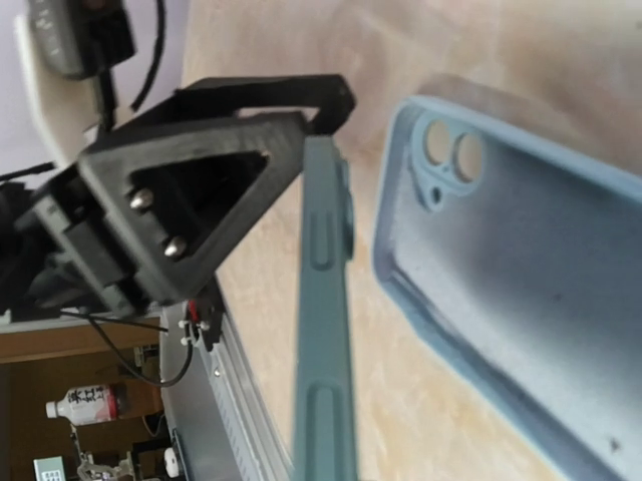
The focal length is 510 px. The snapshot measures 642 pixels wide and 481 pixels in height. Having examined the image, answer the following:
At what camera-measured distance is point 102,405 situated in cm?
91.2

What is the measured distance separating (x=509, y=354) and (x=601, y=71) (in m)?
0.086

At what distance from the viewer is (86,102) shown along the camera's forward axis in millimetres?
201

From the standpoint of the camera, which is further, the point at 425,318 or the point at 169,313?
the point at 169,313

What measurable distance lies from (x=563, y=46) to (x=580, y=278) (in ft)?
0.203

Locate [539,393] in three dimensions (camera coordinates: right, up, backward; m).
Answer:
(0.065, -0.045, -0.139)

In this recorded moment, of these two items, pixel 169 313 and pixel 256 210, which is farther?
pixel 169 313

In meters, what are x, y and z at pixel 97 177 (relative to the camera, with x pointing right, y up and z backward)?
(-0.074, 0.021, -0.166)

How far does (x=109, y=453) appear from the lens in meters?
4.484

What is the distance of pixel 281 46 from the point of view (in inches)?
11.79

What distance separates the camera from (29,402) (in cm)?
485.4

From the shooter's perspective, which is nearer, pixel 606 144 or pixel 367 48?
pixel 606 144

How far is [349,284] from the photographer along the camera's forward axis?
0.792ft

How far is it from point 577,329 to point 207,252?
121 mm

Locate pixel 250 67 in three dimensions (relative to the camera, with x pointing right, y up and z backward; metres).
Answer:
(-0.047, 0.124, -0.355)

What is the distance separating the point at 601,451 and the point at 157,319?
853 millimetres

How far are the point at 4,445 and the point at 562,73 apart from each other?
5.897 m

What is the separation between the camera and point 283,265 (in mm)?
320

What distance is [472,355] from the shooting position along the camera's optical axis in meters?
0.166

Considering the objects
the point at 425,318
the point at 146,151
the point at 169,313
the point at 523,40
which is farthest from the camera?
the point at 169,313

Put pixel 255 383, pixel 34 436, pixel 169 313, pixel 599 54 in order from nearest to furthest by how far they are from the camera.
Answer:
1. pixel 599 54
2. pixel 255 383
3. pixel 169 313
4. pixel 34 436

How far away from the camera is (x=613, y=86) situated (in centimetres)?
11.2

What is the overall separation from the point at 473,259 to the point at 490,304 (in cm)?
1.6
